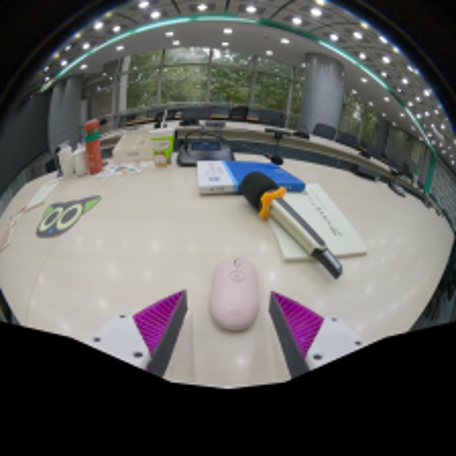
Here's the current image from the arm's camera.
I'm wondering whether the mouse at column 235, row 296 is less wide than 40 mm.
nope
What's the depth of the mouse at column 235, row 296 in this frame?
189 mm
